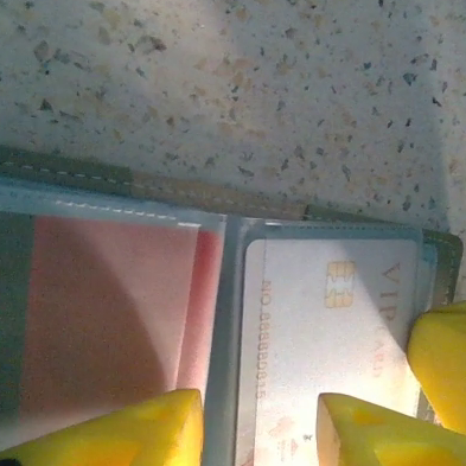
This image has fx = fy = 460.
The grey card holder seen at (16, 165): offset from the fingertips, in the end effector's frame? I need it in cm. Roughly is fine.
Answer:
The gripper should go 5 cm left, 5 cm up and 2 cm forward.
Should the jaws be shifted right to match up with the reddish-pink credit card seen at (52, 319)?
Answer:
No
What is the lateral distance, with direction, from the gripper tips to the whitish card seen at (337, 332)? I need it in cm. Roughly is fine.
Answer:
Best guess: 2 cm right.
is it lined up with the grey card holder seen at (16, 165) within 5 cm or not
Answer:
No
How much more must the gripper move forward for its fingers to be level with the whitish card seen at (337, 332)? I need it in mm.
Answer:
Roughly 26 mm.
